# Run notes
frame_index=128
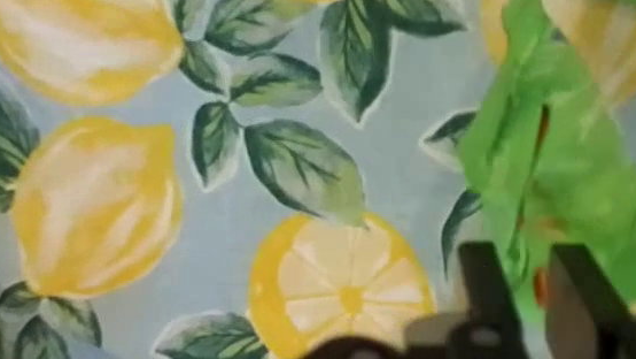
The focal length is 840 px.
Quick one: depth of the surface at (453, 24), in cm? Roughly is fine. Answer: 30
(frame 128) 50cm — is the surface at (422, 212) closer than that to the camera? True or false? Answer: true
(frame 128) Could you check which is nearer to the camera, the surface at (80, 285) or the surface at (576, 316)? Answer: surface at (576, 316)
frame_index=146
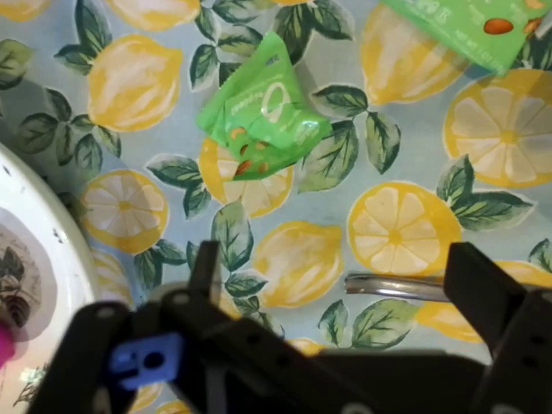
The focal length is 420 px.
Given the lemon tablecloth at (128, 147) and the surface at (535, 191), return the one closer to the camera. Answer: surface at (535, 191)
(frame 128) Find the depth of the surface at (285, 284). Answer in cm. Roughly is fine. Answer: 33
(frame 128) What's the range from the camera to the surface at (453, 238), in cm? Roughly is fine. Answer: 31
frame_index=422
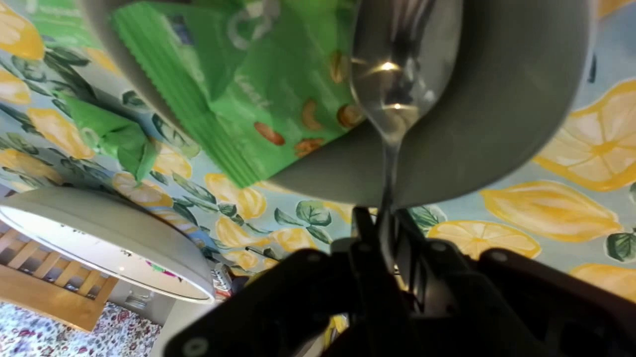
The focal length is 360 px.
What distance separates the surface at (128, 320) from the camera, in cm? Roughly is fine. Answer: 154
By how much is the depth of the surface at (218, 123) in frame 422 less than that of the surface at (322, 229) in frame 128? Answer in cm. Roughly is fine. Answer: 17
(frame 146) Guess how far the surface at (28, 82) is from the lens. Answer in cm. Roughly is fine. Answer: 34
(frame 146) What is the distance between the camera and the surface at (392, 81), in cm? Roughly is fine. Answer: 28
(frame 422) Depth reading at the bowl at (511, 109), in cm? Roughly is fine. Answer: 11
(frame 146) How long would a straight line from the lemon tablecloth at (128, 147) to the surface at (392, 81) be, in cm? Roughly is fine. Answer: 21
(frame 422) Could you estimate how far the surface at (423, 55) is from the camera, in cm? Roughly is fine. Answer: 12
